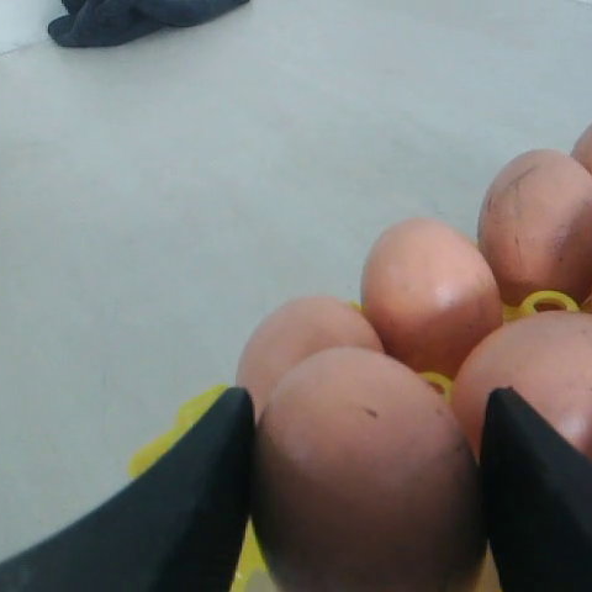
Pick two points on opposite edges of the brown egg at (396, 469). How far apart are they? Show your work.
Physical span ≈ 3.7 cm
Endpoints: (255, 469), (476, 469)
Apparent span = 476 - 255 = 221 px
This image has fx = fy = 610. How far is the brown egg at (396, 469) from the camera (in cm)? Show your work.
Depth = focal length * physical span / apparent span = 610 * 3.7 / 221 = 10.2 cm
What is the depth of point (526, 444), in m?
0.10
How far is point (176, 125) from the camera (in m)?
0.45
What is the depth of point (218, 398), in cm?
11.0
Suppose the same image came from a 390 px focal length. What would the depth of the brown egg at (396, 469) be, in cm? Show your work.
Depth = focal length * physical span / apparent span = 390 * 3.7 / 221 = 6.5 cm
